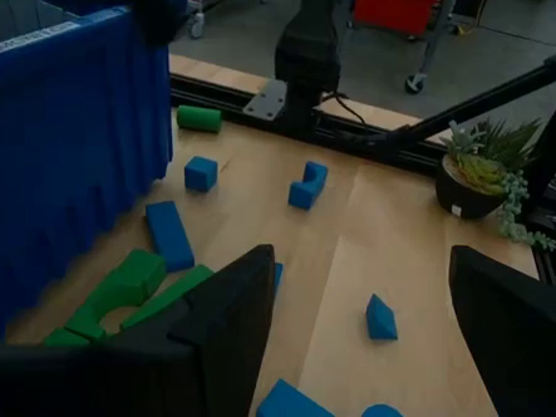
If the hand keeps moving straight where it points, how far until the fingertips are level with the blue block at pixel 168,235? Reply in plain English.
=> Close to 27.5 centimetres.
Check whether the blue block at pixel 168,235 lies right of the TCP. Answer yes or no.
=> no
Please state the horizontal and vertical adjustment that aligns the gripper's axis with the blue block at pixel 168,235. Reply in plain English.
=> It's 17.4 centimetres to the left and 12.4 centimetres down.
